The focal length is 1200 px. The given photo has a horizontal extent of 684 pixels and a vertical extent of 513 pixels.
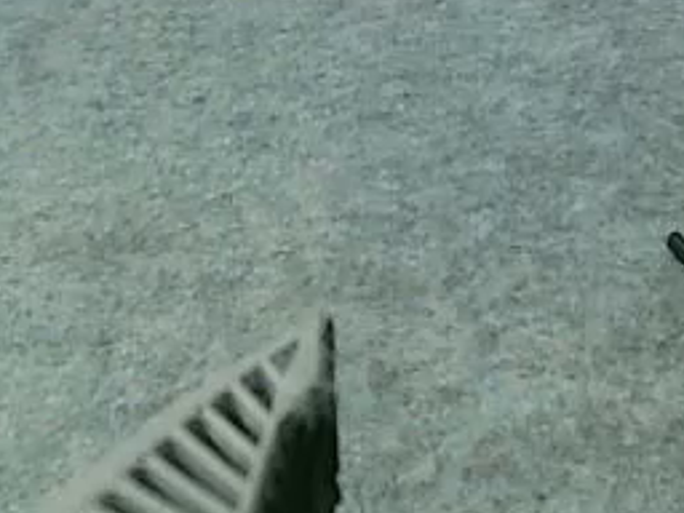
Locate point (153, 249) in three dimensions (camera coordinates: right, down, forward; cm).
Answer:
(-5.2, -0.2, 34.6)

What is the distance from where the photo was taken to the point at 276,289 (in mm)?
323

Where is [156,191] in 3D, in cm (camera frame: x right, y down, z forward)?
(-5.5, -2.0, 36.4)

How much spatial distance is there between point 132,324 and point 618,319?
12.7cm

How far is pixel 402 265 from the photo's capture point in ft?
1.044

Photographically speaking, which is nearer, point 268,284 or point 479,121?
point 268,284

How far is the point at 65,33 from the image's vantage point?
0.438 metres

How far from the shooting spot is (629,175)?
12.67 inches

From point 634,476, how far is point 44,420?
14.5 centimetres

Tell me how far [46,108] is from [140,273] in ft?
0.313

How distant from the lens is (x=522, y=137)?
343 millimetres

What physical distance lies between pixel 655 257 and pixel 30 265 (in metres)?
0.175

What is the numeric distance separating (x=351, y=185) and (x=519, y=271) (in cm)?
6.2

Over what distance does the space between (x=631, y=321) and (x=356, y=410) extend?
0.069 m

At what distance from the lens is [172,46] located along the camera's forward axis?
41.7 cm

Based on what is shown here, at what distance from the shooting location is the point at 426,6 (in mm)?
400

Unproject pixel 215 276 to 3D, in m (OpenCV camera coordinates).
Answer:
(-0.034, 0.005, 0.332)

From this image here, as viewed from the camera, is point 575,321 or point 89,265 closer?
point 575,321

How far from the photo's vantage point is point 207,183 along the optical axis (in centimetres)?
36.1

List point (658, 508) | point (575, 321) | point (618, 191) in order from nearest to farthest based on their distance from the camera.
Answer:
1. point (658, 508)
2. point (575, 321)
3. point (618, 191)

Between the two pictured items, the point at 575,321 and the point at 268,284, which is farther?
the point at 268,284

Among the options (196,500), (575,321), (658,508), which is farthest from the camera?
(575,321)

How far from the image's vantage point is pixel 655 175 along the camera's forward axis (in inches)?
12.57
